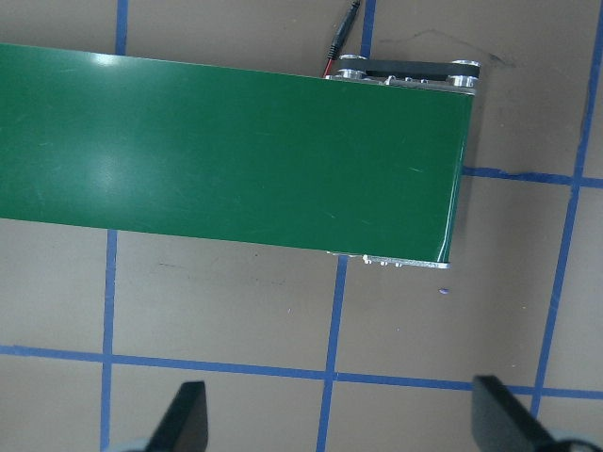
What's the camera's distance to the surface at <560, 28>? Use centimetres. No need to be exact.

43 cm.

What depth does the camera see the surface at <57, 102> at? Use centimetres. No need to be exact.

37 cm.

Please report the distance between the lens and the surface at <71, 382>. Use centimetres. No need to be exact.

47 cm.

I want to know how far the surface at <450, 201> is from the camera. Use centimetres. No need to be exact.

39 cm.

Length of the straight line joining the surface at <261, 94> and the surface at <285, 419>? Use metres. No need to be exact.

0.35 m.

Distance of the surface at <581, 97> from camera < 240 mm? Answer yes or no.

No.

